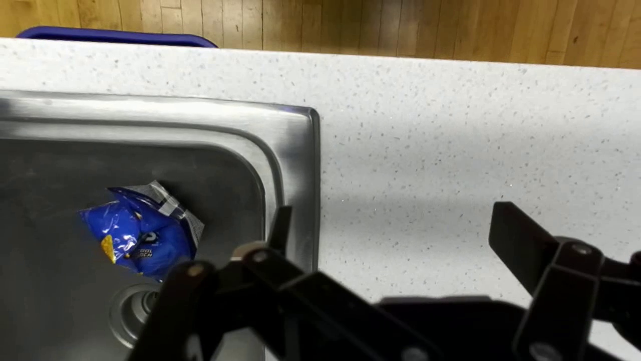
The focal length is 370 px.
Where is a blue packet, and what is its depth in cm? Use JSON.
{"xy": [147, 231], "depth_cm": 39.9}
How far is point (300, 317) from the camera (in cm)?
9.1
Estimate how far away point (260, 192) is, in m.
0.331
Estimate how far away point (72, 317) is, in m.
0.518
